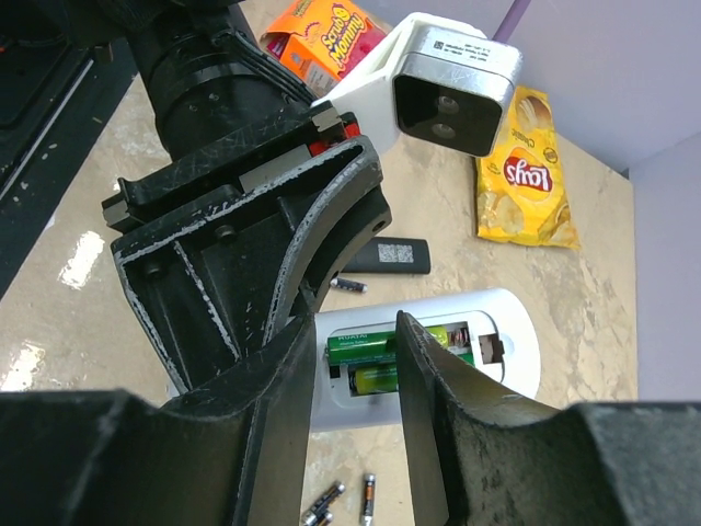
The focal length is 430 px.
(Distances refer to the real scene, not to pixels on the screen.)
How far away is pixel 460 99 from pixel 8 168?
0.358 m

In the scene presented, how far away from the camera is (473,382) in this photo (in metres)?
0.085

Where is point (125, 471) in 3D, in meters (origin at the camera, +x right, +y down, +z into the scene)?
(-0.019, 0.017, 0.035)

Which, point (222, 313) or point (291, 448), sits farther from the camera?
point (222, 313)

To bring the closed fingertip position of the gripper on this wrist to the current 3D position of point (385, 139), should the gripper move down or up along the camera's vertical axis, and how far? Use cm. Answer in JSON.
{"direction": "up", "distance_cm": 7.5}

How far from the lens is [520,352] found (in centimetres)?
15.2

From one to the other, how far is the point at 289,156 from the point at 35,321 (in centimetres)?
27.4

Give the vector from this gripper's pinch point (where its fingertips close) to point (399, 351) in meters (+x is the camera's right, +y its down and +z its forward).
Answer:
(0.014, 0.007, -0.016)

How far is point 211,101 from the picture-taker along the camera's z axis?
169 mm

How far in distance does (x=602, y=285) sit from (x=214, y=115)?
1.989 feet

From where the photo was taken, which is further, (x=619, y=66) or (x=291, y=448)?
(x=619, y=66)

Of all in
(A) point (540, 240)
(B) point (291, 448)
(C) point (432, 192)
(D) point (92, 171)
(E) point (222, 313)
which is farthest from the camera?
(A) point (540, 240)

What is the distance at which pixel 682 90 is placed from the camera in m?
0.595

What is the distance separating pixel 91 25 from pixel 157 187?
109 millimetres

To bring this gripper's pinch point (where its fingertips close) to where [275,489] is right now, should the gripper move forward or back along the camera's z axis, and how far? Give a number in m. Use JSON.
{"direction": "back", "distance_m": 0.071}

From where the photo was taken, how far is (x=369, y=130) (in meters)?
0.179

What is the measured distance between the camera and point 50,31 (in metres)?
0.354

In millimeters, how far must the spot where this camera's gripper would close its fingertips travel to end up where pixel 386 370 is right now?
21

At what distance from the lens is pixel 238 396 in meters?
0.077

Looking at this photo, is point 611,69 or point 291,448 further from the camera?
point 611,69

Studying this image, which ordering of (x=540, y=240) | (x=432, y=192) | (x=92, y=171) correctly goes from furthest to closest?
1. (x=540, y=240)
2. (x=432, y=192)
3. (x=92, y=171)

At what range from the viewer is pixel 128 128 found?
1.250ft

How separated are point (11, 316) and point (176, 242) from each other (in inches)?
9.88

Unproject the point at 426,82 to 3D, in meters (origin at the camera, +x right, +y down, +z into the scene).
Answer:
(0.024, -0.066, 0.151)

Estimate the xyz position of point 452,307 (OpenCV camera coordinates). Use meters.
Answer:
(0.034, 0.014, 0.158)

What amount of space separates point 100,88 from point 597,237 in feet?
2.127

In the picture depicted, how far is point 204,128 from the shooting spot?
0.167m
